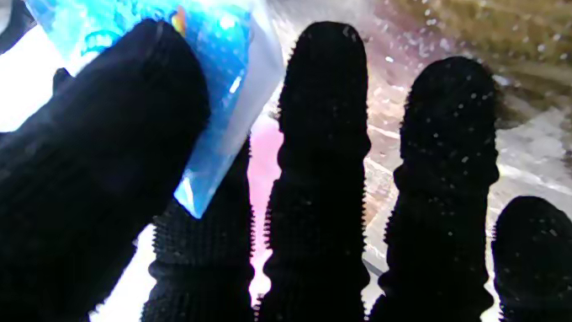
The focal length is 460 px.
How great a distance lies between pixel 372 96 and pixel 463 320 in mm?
71

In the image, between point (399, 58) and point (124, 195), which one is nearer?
point (124, 195)

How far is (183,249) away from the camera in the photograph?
109mm

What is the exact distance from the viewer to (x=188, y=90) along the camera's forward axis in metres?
0.080

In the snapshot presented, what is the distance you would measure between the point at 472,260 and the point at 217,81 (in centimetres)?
6.6

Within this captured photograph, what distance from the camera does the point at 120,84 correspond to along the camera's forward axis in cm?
7.2

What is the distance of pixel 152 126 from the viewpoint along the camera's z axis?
7.2cm

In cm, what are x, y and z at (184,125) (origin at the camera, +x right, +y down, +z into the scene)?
(-1.7, -0.6, 7.8)

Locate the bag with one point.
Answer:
(144,3)

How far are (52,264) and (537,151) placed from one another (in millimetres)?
100

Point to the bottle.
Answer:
[267,163]

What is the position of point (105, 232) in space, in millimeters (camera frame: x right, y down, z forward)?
(-25, 10, 64)

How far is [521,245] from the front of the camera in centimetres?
11.2

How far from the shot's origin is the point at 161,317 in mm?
104

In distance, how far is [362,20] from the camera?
10.8cm

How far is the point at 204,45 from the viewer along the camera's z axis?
9.5cm

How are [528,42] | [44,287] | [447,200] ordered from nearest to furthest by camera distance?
[44,287] < [528,42] < [447,200]

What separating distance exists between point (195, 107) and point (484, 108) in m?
0.057

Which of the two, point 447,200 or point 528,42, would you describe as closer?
point 528,42
